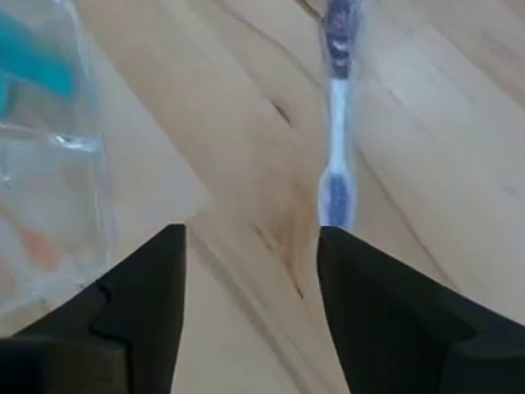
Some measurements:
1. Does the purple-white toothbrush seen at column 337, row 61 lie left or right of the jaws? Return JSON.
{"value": "right"}
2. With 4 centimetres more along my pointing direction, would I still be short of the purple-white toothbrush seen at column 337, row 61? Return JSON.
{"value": true}
